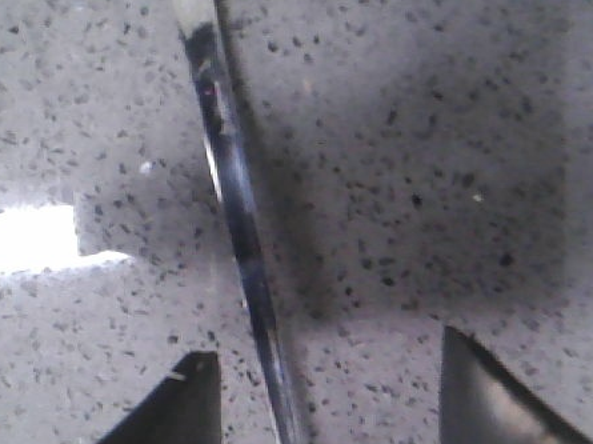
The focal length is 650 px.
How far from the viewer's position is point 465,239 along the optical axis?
15.7cm

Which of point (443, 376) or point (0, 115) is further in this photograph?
point (0, 115)

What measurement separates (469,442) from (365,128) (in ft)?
0.256

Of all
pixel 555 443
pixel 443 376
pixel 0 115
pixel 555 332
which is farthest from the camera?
pixel 555 332

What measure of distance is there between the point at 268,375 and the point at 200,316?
0.88 inches

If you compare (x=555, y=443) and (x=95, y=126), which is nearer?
(x=555, y=443)

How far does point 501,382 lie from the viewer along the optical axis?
0.095 metres

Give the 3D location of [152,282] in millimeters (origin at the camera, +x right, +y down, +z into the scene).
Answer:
(-34, 14, 155)

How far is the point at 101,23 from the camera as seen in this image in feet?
0.462

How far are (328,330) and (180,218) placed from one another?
45 mm

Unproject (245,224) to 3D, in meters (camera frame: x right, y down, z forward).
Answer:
(-0.012, 0.001, 0.152)

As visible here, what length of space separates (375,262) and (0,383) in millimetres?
93

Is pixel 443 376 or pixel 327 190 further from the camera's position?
pixel 327 190

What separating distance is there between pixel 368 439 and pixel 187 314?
57mm

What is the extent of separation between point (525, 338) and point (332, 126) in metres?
0.073

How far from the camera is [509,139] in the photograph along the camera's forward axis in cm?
15.2

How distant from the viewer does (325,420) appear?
16.7 centimetres

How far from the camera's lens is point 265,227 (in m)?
0.153

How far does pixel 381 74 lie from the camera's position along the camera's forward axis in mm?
146

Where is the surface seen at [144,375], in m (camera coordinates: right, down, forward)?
(-0.037, 0.037, 0.161)

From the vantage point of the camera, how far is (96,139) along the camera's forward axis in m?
0.146

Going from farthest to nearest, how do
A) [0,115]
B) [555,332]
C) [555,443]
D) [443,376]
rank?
[555,332]
[0,115]
[443,376]
[555,443]

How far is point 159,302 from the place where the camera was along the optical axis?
15.7 cm
